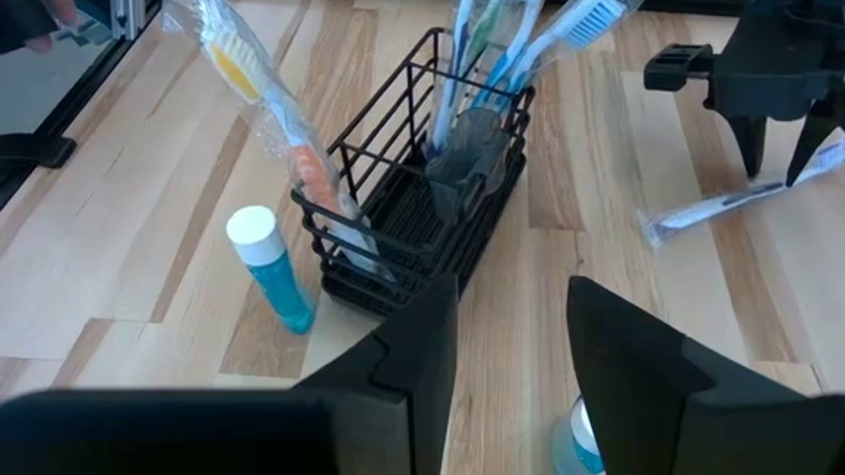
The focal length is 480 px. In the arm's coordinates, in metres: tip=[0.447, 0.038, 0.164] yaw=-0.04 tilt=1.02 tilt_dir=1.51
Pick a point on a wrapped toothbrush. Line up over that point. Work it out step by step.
Wrapped toothbrush: at (746, 200)
Where the gripper would land: (475, 452)
Error right in the picture ≈ 0.200 m
Error up in the picture ≈ 0.170 m
Picture right, in the arm's axes = (cos(yaw), sin(yaw)) = (cos(-0.04), sin(-0.04)) = (0.999, -0.040)
Picture up, in the arm's axes = (-sin(yaw), cos(yaw)) = (0.040, 0.999)
Move = error right × picture right + error up × picture up = 0.200 × (0.999, -0.040) + 0.170 × (0.040, 0.999) = (0.207, 0.162) m
Target = tip + move = (0.447, 0.038) + (0.207, 0.162) = (0.654, 0.200) m
Length of the move = √(0.207² + 0.162²) = 0.263 m
Lined up already (within 0.02 m)? 0.263 ≥ 0.02, so no
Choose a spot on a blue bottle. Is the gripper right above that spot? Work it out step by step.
Blue bottle: at (271, 266)
Where the gripper would land: (475, 452)
Error right in the picture ≈ -0.103 m
Error up in the picture ≈ 0.067 m
Picture right, in the arm's axes = (cos(yaw), sin(yaw)) = (cos(-0.04), sin(-0.04)) = (0.999, -0.040)
Picture up, in the arm's axes = (-sin(yaw), cos(yaw)) = (0.040, 0.999)
Move = error right × picture right + error up × picture up = -0.103 × (0.999, -0.040) + 0.067 × (0.040, 0.999) = (-0.100, 0.071) m
Target = tip + move = (0.447, 0.038) + (-0.100, 0.071) = (0.347, 0.109) m
Length of the move = √((-0.100)² + 0.071²) = 0.123 m
Lined up (within 0.02 m)? 0.123 ≥ 0.02, so no
